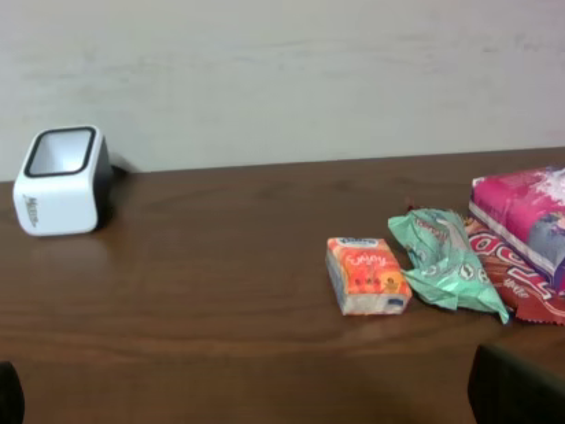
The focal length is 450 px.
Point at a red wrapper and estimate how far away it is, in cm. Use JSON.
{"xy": [530, 297], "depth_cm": 32.3}
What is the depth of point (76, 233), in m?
0.50
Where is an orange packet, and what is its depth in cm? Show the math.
Position in the image: (370, 287)
Opposite edges: (331, 276), (402, 276)
Size in the image = 402 - 331 = 71 px
Real size ≈ 5.5 cm
Depth = focal length × real size / size in the image = 450 × 5.5 / 71 = 34.9 cm
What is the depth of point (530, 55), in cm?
53.3
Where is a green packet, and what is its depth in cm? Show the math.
Position in the image: (447, 279)
Opposite edges: (412, 288), (475, 257)
Size in the image = √((475 - 412)² + (288 - 257)²) = 70 px
Real size ≈ 5.3 cm
Depth = focal length × real size / size in the image = 450 × 5.3 / 70 = 34.1 cm
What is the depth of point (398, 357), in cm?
31.2
